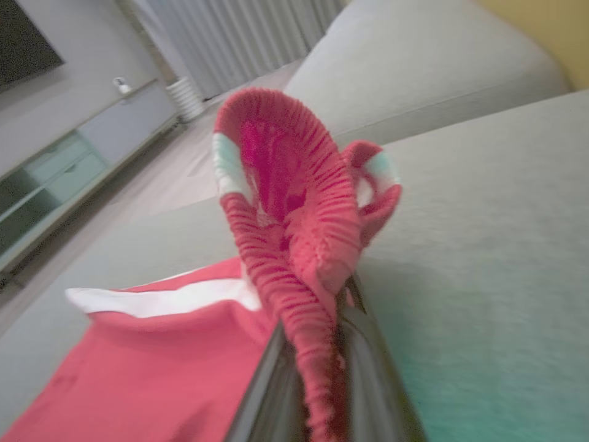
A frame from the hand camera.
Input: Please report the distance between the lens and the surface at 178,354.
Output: Looks like 17.9 centimeters.
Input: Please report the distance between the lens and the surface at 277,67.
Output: Looks like 360.6 centimeters.
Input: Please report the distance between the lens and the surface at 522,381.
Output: Looks like 10.0 centimeters.
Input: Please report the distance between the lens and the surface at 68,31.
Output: Looks like 258.7 centimeters.
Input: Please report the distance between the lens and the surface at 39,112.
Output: Looks like 229.7 centimeters.
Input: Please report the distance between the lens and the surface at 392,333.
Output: Looks like 14.0 centimeters.
